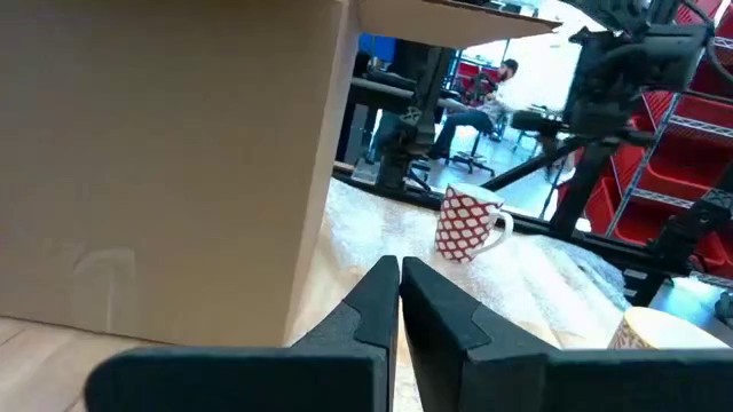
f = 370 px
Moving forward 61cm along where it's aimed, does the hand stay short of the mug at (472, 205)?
No.
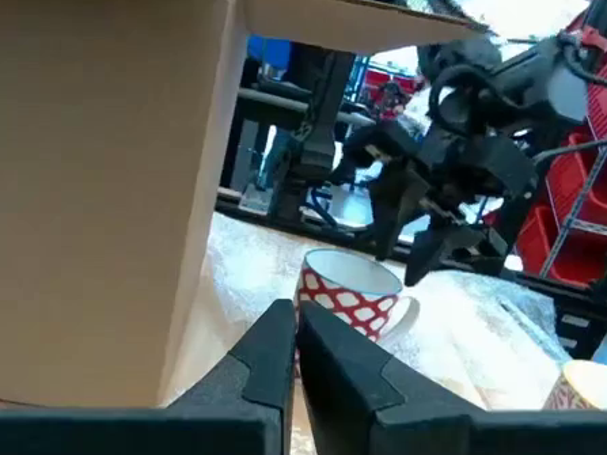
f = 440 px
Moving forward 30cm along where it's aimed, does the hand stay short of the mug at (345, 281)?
No.
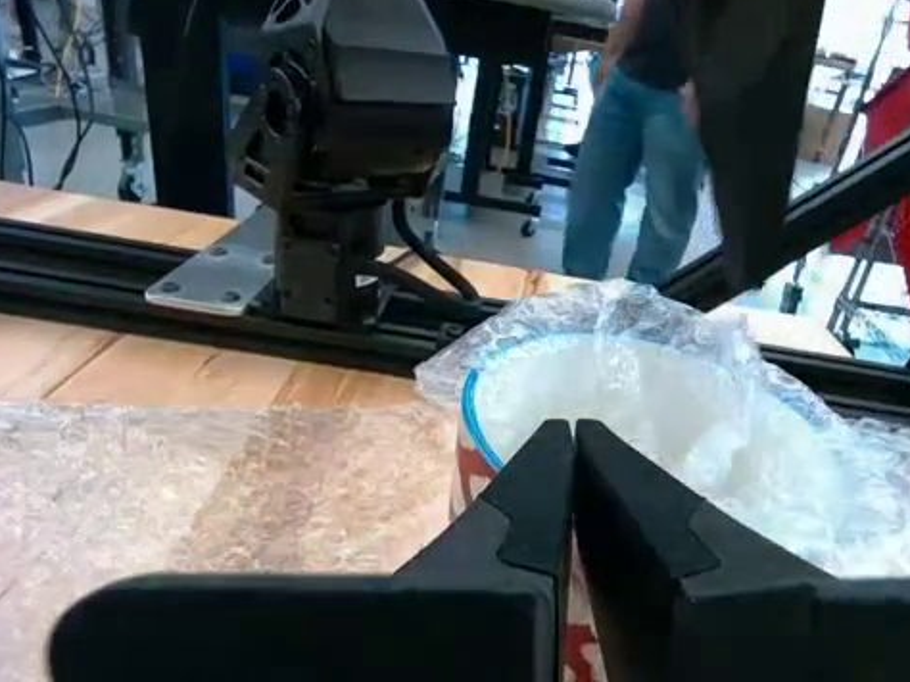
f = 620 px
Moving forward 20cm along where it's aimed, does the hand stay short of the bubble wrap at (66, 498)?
No.
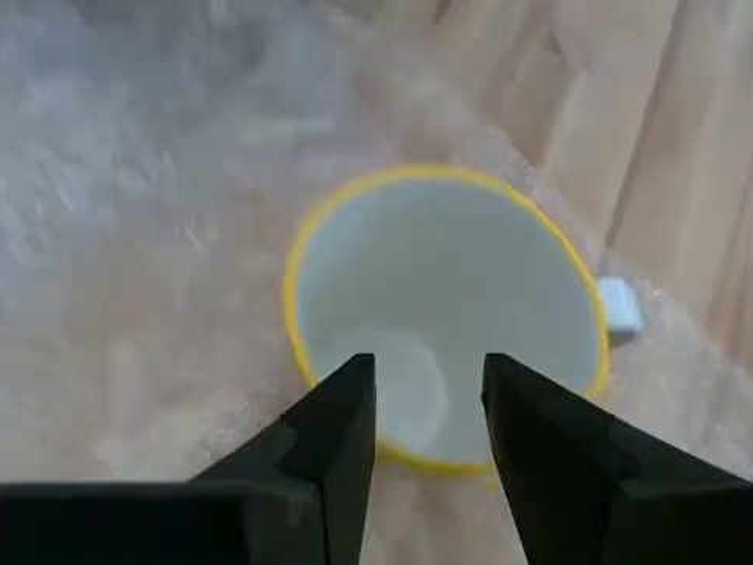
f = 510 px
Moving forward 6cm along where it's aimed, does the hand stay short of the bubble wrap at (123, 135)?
Yes.
